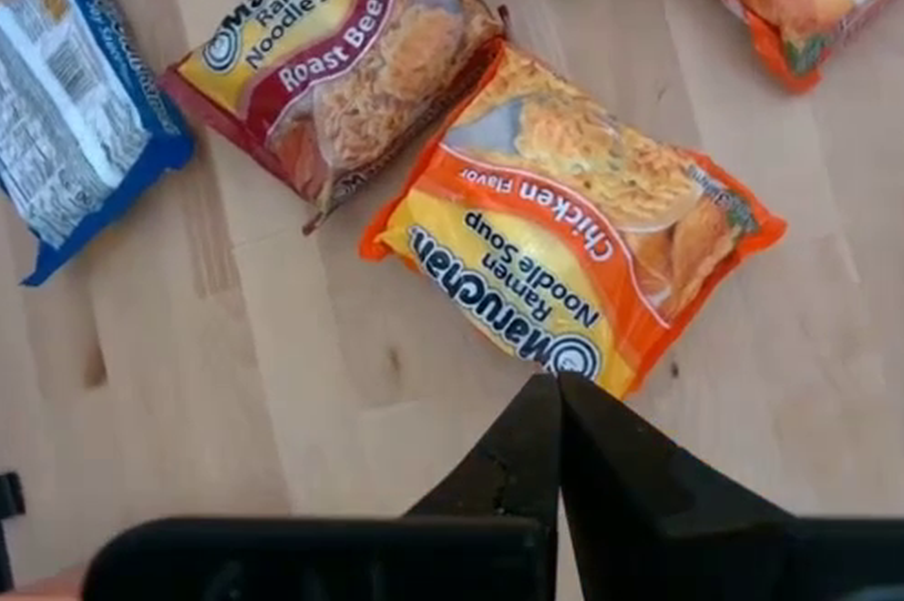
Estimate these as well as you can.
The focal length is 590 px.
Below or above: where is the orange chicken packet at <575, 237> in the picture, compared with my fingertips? above
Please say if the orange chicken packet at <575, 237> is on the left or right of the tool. right
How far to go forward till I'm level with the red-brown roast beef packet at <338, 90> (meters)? about 0.166 m
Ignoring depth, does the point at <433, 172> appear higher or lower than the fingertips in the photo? higher
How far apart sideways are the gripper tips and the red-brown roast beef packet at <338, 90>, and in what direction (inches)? left: 3.0 in
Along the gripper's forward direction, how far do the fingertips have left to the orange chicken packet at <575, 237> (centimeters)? about 13.3 cm
